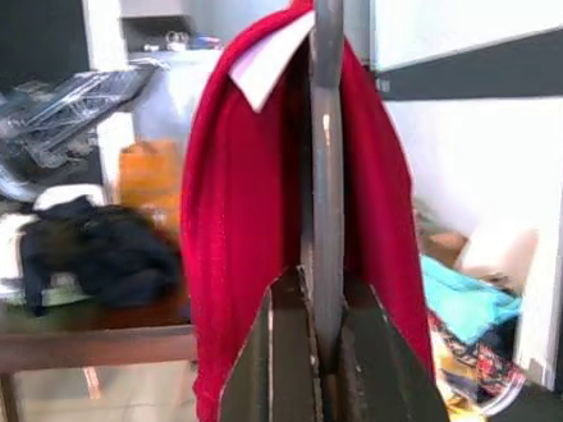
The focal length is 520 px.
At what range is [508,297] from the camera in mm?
986

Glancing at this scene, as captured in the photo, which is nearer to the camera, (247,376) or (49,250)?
(247,376)

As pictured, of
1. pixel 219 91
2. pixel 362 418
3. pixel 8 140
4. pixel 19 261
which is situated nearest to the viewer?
pixel 362 418

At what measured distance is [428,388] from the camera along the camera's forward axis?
0.071m

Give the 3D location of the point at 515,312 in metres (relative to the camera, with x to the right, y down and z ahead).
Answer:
(0.431, 0.188, 0.958)

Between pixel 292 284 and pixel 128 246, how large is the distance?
0.859 m

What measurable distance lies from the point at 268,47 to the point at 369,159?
0.029m

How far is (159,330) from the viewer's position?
82.0 cm

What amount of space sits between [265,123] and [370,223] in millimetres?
31

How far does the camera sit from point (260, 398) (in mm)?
67

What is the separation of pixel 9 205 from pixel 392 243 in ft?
0.836

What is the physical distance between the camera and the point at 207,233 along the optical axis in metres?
0.122

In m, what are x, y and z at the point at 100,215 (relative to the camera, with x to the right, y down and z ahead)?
(-0.334, 0.008, 0.942)

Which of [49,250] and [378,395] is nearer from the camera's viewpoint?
[378,395]

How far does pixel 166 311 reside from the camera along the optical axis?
865mm

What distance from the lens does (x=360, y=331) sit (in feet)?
0.251

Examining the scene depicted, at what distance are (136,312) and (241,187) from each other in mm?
804

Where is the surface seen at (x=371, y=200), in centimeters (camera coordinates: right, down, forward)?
(1.8, -0.2, 10.4)

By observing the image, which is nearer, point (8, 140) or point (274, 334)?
point (274, 334)

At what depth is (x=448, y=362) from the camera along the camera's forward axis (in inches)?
36.92

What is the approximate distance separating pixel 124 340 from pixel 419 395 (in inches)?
32.35

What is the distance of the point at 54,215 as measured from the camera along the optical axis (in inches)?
35.34

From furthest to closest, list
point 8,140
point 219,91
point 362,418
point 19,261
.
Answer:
point 19,261, point 8,140, point 219,91, point 362,418
